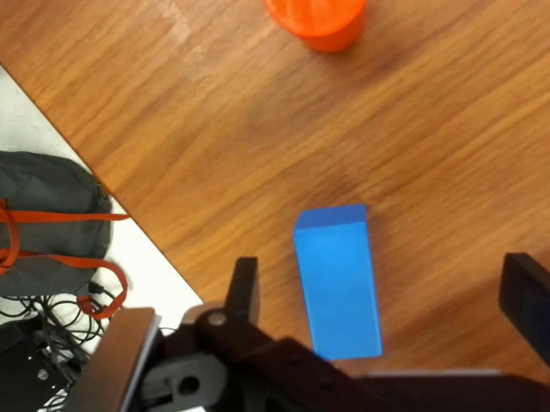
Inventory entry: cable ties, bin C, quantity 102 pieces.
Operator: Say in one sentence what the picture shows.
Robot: The picture shows a gripper above a wooden tabletop with a blue block between its fingers and an orange object farther away.
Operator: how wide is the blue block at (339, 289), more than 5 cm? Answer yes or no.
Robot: no
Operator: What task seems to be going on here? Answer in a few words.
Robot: Picking up or placing a block
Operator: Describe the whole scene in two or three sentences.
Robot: A camera near a dark gripper looks down at a wooden surface with a blue rectangular block on it and a round orange object near the top edge. Off the edge of the wood, on the left, there is a dark grey bag with orange-red straps. Tangled black cables lie near the bag.
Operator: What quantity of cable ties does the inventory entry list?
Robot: The entry lists 102 pieces.
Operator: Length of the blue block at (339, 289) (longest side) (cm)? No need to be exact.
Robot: about 6 cm
